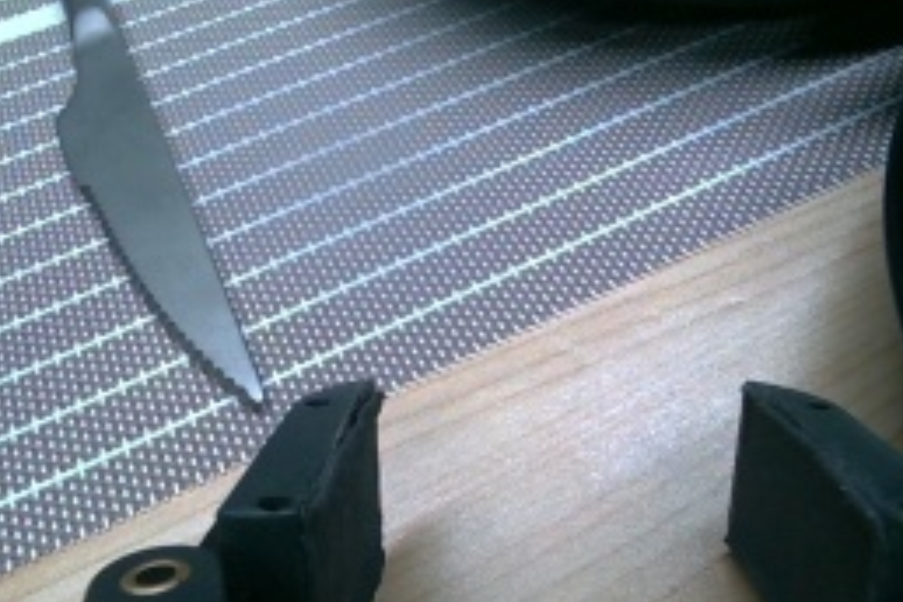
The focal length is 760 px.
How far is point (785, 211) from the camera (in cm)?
14.0
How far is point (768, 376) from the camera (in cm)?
12.2
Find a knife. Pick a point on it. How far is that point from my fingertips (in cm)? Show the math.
Where the fingertips would meet: pixel (549, 449), depth: about 11.4 cm
Knife: pixel (113, 145), depth: about 16.4 cm
Forward = object depth - fingertip depth = 16.4 - 11.4 = 5.0 cm
Right of the fingertips: about -9.0 cm
Down from the fingertips: about -6.3 cm
Distance = sqrt(forward^2 + right^2 + down^2) = sqrt(5.0^2 + (-9.0)^2 + (-6.3)^2) = 12.1 cm
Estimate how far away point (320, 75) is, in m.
0.17
